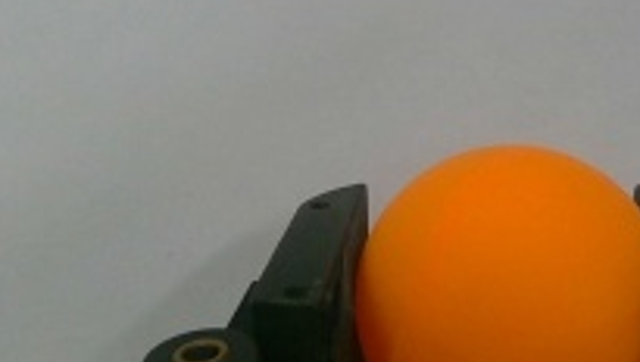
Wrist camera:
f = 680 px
Say whether the spot at pixel column 64, row 110 is located less than 8 inches from the camera that shot this. Reply YES or NO.

YES

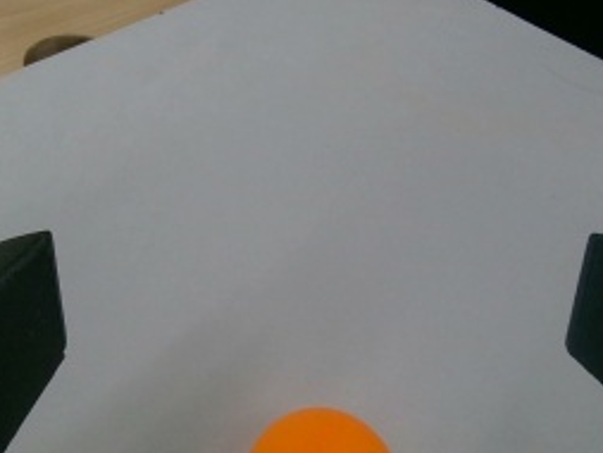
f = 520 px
Say whether the spot at pixel column 318, row 103 is located less than 5 inches from the camera that shot this. Reply YES or NO.

NO

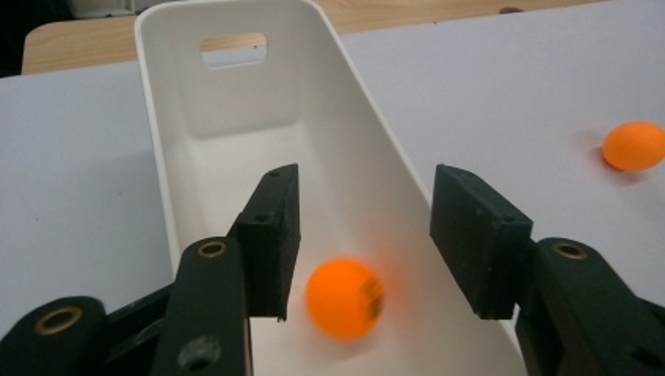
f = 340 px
Say whether the spot at pixel column 152, row 212 is located less than 4 inches from the camera that shot this. Reply YES or NO.

NO

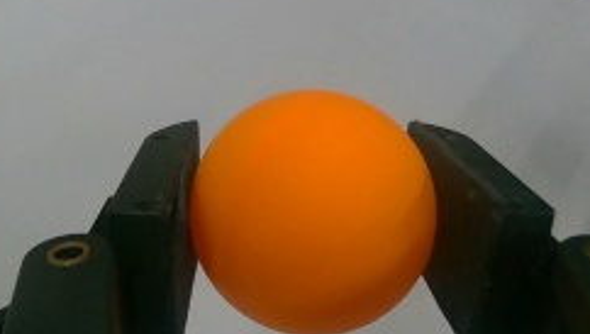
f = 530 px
Say whether the spot at pixel column 215, row 52 is located less than 16 inches from the camera that shot this. Reply YES or NO.

YES

